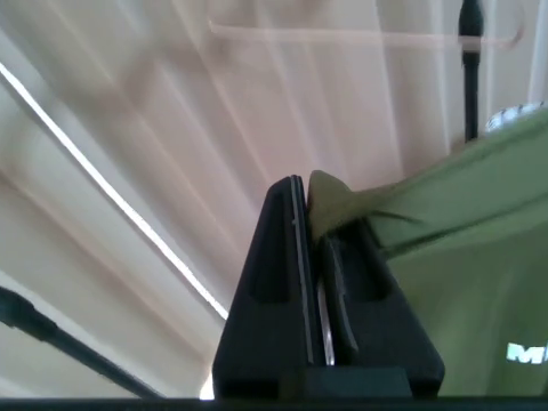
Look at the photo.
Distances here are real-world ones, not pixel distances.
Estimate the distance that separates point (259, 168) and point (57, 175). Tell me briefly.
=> roughly 385 mm
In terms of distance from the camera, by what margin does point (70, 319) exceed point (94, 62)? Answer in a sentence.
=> I'd say 195 mm.
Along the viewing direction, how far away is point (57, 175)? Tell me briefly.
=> Looks like 611 mm.
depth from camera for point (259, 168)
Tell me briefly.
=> 821 mm.
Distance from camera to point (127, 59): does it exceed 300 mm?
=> Yes
